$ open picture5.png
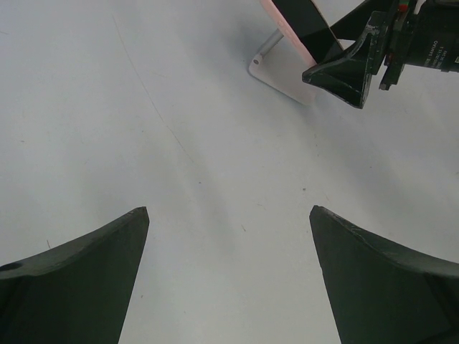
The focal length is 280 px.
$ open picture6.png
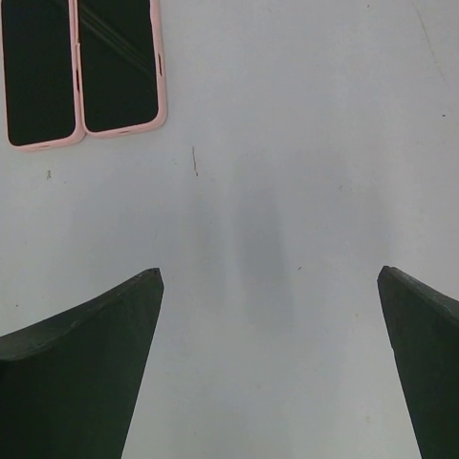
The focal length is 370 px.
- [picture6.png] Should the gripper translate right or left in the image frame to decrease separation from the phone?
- left
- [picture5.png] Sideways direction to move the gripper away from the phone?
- left
